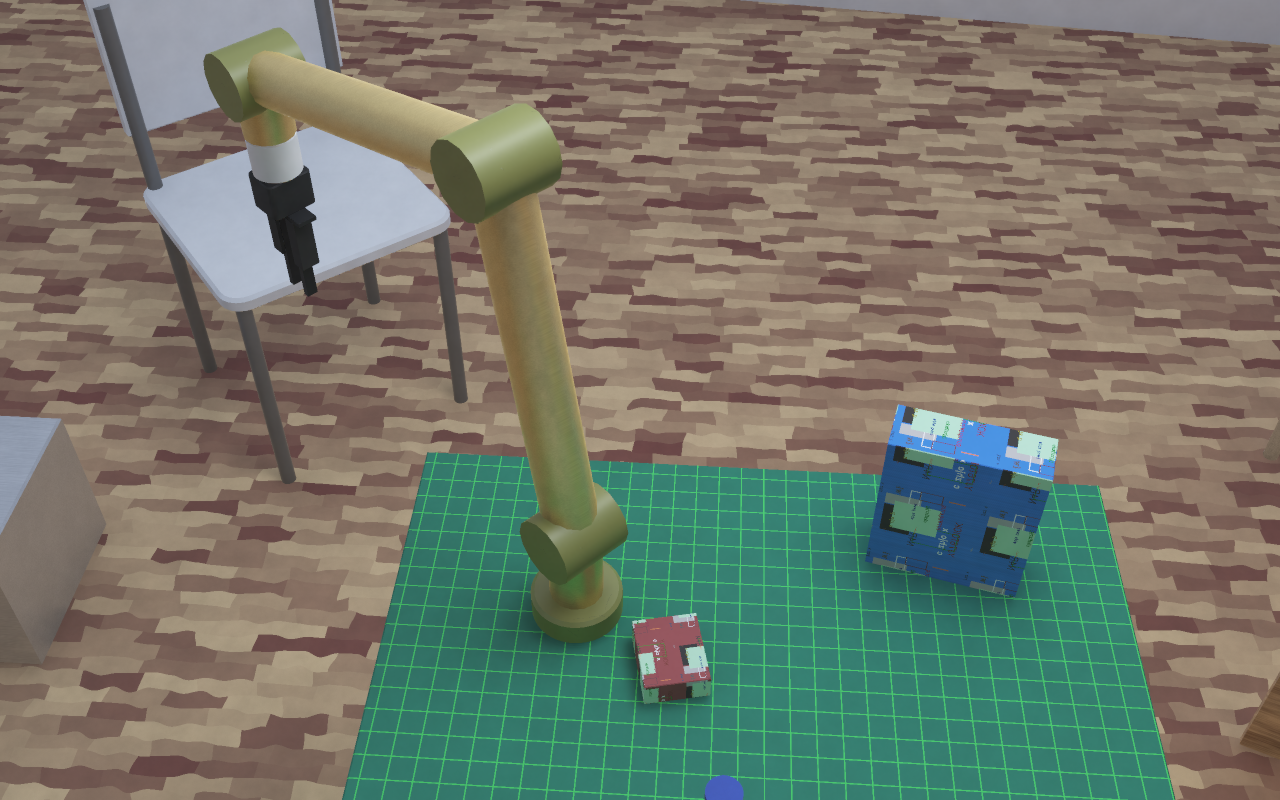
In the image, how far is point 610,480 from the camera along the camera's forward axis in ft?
5.174

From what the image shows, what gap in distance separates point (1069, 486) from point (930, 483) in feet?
0.938

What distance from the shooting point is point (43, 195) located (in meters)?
3.208

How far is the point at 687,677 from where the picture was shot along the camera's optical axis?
1.345 m

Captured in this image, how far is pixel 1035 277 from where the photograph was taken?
118.11 inches

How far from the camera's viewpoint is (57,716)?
2178 millimetres

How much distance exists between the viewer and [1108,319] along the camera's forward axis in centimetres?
289.8

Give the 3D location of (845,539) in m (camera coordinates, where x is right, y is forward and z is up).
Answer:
(0.234, 1.514, -0.159)

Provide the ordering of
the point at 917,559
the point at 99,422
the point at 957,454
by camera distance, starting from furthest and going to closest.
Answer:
the point at 99,422 → the point at 917,559 → the point at 957,454

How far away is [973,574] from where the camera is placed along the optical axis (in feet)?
4.756

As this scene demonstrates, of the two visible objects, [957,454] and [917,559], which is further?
[917,559]

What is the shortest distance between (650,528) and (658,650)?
19.1 centimetres

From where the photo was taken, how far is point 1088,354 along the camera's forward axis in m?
2.816

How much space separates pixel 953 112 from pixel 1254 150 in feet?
2.468

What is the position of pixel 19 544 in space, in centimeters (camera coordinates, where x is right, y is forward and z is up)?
(-100.2, 215.1, -23.3)

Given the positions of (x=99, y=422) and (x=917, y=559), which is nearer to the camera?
(x=917, y=559)

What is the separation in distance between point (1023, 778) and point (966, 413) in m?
1.459

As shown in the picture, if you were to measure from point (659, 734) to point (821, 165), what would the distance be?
2224mm

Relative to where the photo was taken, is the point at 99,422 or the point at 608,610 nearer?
the point at 608,610

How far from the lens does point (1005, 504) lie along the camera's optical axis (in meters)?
1.364

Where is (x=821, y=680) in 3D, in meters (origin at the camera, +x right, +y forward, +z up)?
(0.188, 1.379, -0.290)

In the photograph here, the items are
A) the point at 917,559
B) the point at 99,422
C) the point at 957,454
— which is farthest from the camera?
the point at 99,422

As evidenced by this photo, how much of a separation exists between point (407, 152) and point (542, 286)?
0.545 ft
